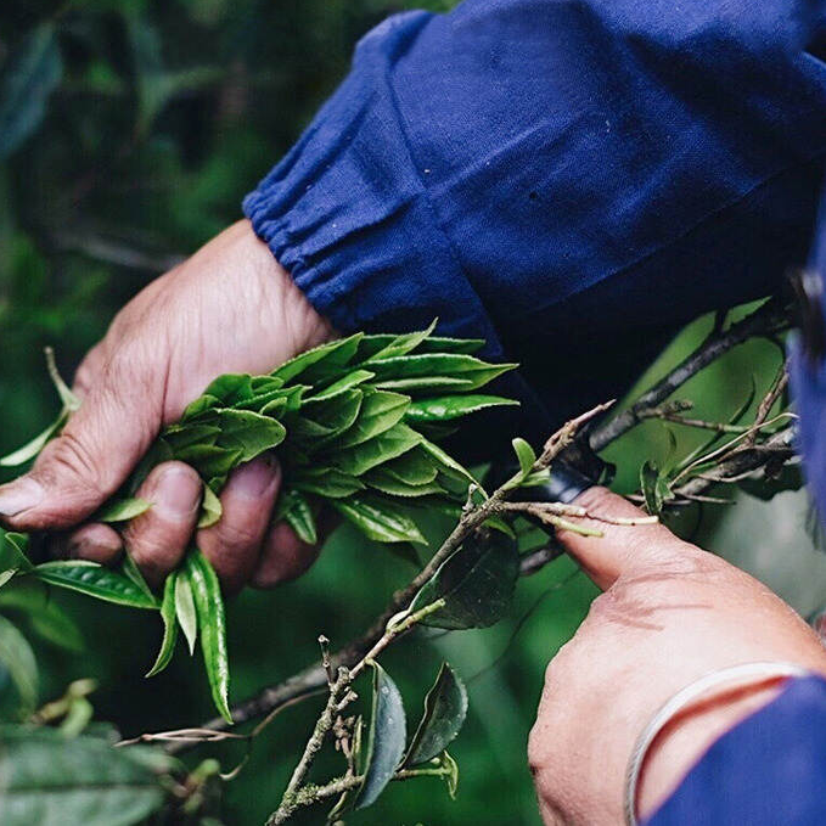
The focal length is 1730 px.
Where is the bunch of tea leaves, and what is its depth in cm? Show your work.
Pixel: (324, 460)
Edge pixels: (57, 584), (510, 365)
Span in pixels = sqrt((510 - 57)**2 + (584 - 365)**2) = 503 px
Actual span ~ 17.4 cm
Distance = focal length * actual span / span in pixels = 1730 * 17.4 / 503 = 59.8 cm
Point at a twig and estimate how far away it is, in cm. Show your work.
Pixel: (694, 366)
Edge pixels: (589, 444), (781, 303)
Span in pixels = sqrt((781 - 589)**2 + (444 - 303)**2) = 238 px
Actual span ~ 8.5 cm
Distance = focal length * actual span / span in pixels = 1730 * 8.5 / 238 = 61.8 cm
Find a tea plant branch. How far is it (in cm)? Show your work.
Pixel: (340, 706)
Edge pixels: (267, 822), (439, 599)
Span in pixels = sqrt((439 - 267)**2 + (822 - 599)**2) = 282 px
Actual span ~ 8.5 cm
Distance = focal length * actual span / span in pixels = 1730 * 8.5 / 282 = 52.1 cm
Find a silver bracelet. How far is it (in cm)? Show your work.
Pixel: (685, 701)
Edge pixels: (624, 779), (787, 662)
Span in pixels = sqrt((787 - 624)**2 + (779 - 662)**2) = 201 px
Actual span ~ 5.7 cm
Distance = focal length * actual span / span in pixels = 1730 * 5.7 / 201 = 49.1 cm
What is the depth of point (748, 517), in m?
0.790
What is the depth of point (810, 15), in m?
0.568
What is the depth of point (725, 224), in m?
0.596
